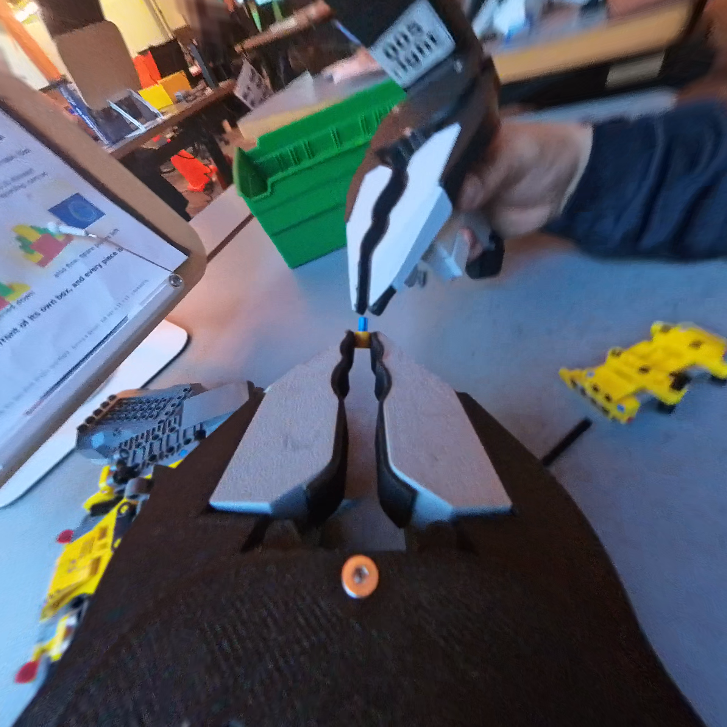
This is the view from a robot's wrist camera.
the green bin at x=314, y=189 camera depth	33 cm
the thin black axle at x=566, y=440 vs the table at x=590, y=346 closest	the thin black axle
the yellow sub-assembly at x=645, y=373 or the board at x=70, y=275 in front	the yellow sub-assembly
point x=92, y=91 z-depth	133 cm
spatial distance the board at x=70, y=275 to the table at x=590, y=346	41 cm
